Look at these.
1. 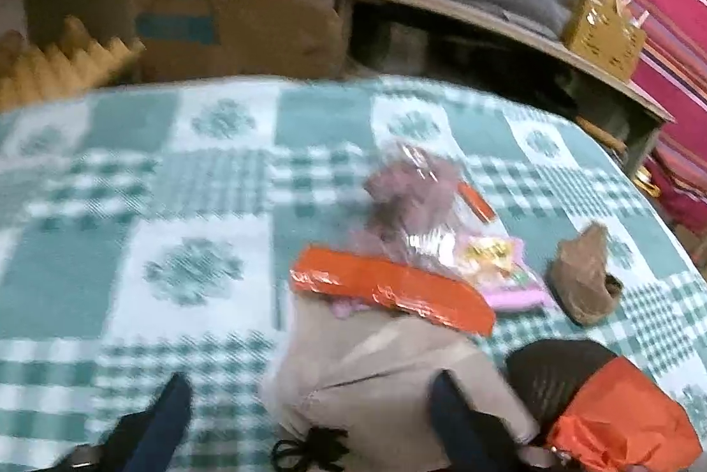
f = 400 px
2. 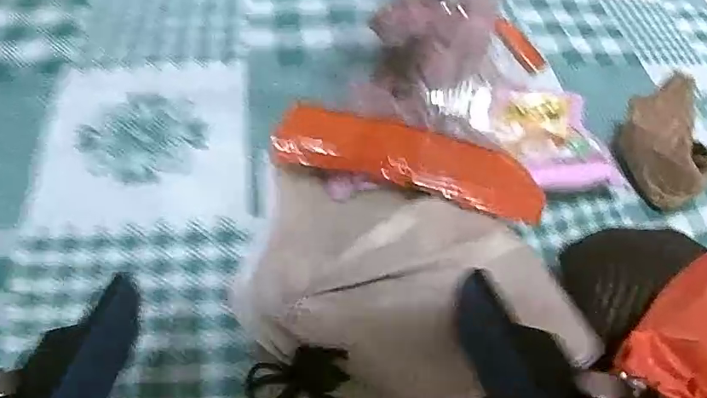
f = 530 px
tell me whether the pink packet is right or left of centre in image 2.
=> right
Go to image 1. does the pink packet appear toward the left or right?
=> right
